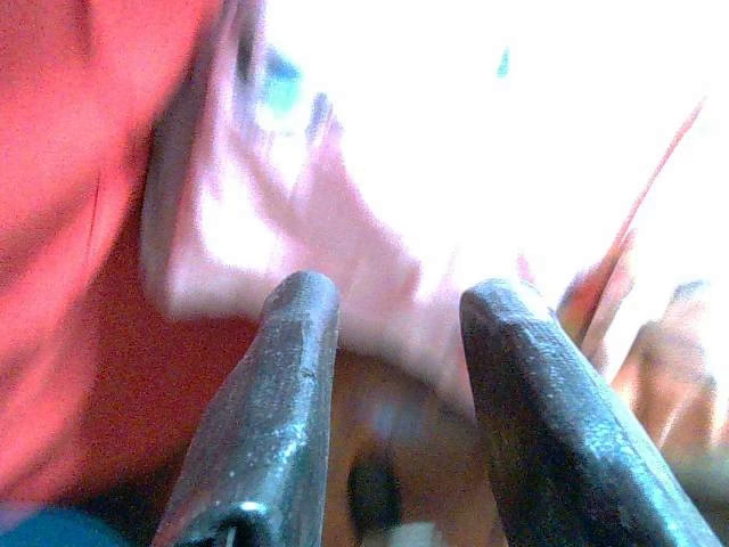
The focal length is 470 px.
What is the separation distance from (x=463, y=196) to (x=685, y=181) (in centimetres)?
11.6

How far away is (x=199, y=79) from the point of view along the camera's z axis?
0.890 feet

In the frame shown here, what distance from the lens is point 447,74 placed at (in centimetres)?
26.1

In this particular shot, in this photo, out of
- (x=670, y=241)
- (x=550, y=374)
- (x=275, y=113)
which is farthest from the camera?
(x=275, y=113)

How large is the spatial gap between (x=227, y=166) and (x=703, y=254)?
264mm

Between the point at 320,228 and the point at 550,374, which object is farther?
the point at 320,228

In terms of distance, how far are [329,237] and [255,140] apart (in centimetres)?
7.1

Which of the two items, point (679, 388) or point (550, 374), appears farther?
point (679, 388)

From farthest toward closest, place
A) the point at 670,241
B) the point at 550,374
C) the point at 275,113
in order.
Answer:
the point at 275,113, the point at 670,241, the point at 550,374

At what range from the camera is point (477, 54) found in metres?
0.264

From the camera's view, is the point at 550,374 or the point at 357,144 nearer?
the point at 550,374

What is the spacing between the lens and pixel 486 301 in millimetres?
87

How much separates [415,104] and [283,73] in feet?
0.252

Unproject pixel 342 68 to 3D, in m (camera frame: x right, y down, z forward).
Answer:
(-0.012, -0.115, 0.256)

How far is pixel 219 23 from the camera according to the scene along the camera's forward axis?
0.258 m

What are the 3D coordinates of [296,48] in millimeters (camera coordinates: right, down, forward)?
(-38, -127, 257)

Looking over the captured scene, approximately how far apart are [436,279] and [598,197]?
102mm

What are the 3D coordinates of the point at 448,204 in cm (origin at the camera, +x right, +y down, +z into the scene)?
(4.8, -3.9, 25.9)

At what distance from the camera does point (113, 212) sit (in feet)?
0.907

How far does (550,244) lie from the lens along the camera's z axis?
0.843 ft

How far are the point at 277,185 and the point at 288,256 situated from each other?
4.6 cm

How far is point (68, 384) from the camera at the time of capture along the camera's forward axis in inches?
13.76

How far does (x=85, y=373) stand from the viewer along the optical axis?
1.176 ft
